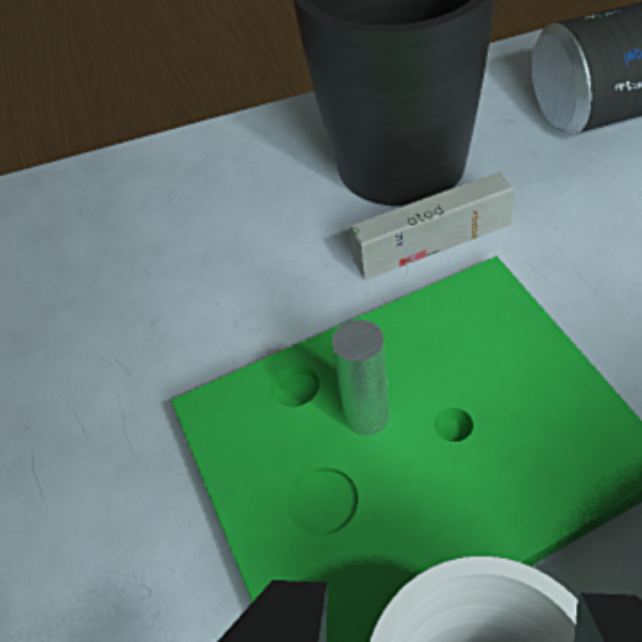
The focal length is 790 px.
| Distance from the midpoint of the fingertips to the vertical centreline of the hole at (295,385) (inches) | 5.4 inches |
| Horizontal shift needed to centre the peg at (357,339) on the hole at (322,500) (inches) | 1.4 inches |
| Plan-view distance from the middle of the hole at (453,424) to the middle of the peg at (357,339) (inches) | 1.2 inches |
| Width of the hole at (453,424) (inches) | 0.5 inches |
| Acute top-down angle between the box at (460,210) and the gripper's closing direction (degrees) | 26° |
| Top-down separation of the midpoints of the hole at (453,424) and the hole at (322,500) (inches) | 2.0 inches |
